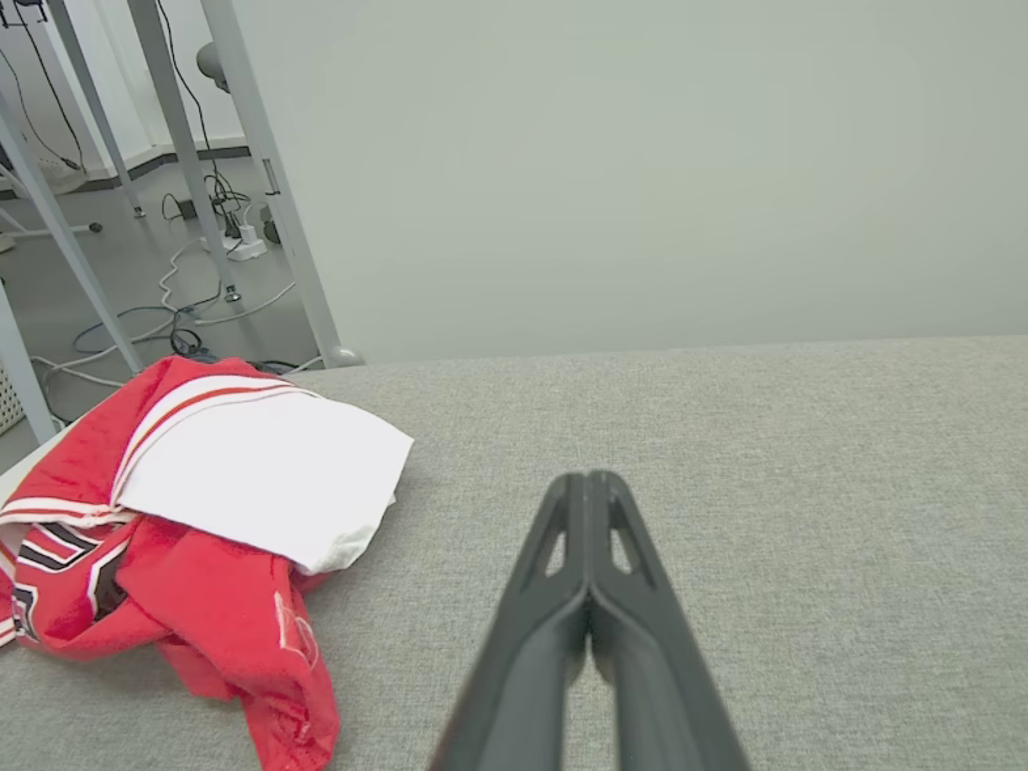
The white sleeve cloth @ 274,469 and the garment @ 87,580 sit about 8 cm from each other.
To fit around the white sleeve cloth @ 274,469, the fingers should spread 10 cm.
